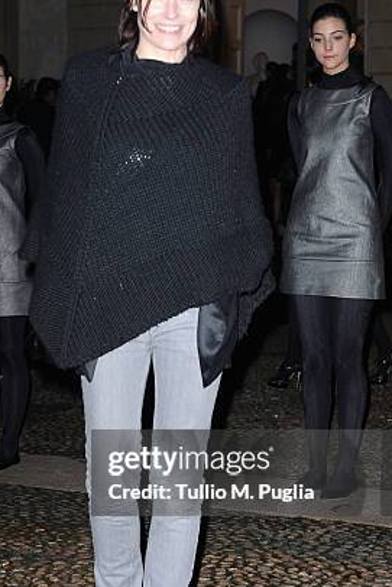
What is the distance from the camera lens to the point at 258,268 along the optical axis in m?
3.95

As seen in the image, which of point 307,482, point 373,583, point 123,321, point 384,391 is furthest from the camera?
point 384,391

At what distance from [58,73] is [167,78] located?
19.4 m

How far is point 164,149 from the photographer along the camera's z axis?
12.6 ft

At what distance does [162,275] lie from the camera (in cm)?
384

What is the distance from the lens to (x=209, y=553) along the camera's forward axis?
18.1ft

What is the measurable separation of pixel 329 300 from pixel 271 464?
114 cm

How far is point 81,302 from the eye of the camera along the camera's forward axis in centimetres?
384

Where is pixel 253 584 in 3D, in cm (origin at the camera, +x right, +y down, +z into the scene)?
(18, 92, 509)

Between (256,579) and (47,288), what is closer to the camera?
(47,288)

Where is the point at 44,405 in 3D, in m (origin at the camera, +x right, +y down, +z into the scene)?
(-0.81, 0.60, 8.62)

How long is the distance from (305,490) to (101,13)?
16729 mm

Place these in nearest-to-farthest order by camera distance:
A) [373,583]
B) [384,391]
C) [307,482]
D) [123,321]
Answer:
[123,321]
[373,583]
[307,482]
[384,391]

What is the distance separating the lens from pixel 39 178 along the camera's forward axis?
6.63 m

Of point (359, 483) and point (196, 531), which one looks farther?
point (359, 483)

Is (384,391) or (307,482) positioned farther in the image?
(384,391)

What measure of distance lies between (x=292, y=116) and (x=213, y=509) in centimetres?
159

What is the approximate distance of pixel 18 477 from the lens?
6.74 metres

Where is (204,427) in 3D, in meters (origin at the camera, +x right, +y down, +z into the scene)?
(0.02, 0.33, 3.94)

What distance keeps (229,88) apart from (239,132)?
0.35ft

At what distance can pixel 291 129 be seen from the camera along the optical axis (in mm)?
6478

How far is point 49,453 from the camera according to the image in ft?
24.1

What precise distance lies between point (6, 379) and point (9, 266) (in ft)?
1.71
